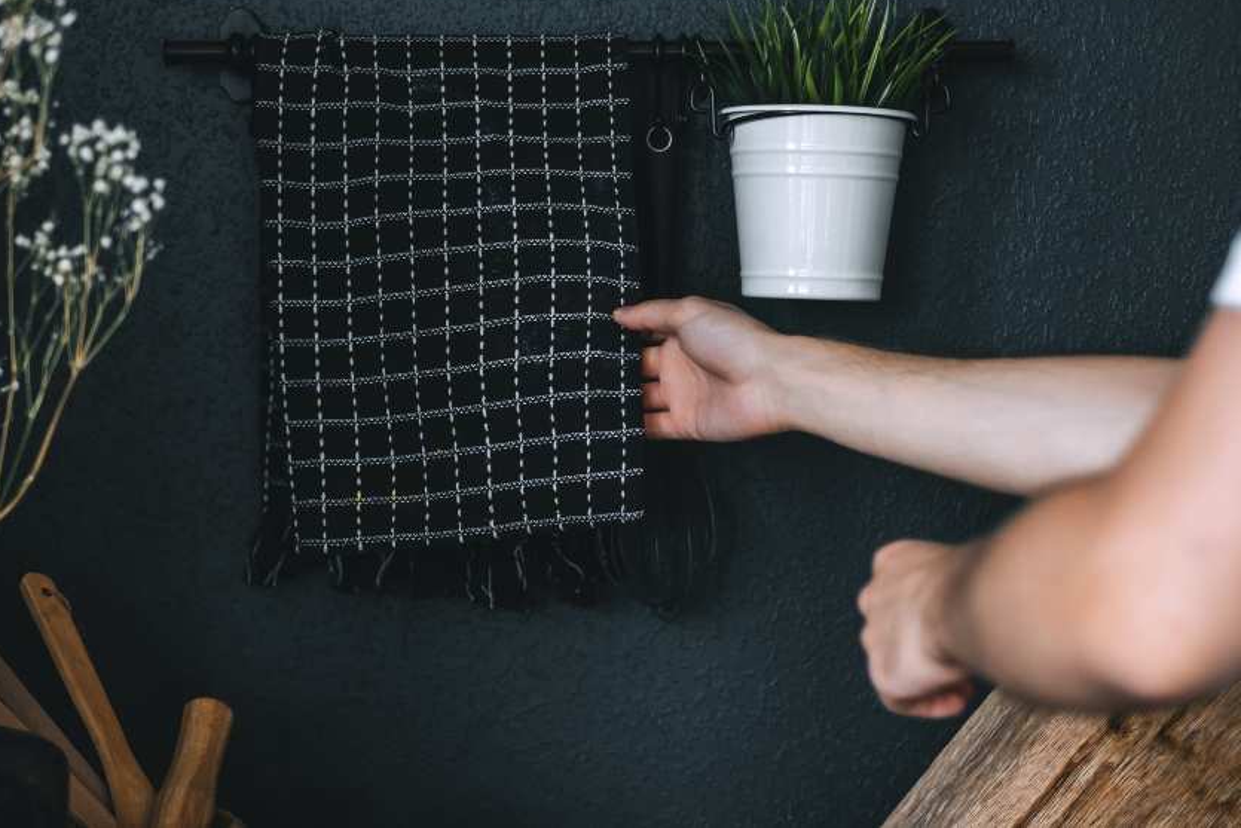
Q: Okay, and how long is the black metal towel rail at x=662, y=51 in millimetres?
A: 593
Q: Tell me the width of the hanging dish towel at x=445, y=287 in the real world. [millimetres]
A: 253
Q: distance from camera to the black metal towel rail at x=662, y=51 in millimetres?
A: 936
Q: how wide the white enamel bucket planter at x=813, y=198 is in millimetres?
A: 123
